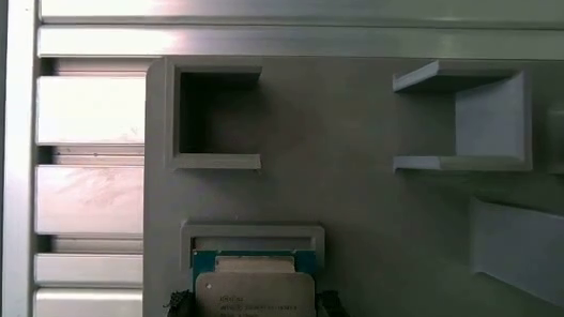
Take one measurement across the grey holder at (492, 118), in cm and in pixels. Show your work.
Physical span ≈ 3.7 cm
Opposite edges: (462, 62), (462, 170)
Apparent span = 170 - 62 = 108 px
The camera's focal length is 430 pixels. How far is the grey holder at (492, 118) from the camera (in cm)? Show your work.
Depth = focal length · physical span / apparent span = 430 · 3.7 / 108 = 14.7 cm
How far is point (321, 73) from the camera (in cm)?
18.5
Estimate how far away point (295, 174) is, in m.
0.183
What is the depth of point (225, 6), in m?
0.192
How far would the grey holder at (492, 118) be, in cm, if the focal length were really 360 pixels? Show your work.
Depth = focal length · physical span / apparent span = 360 · 3.7 / 108 = 12.3 cm
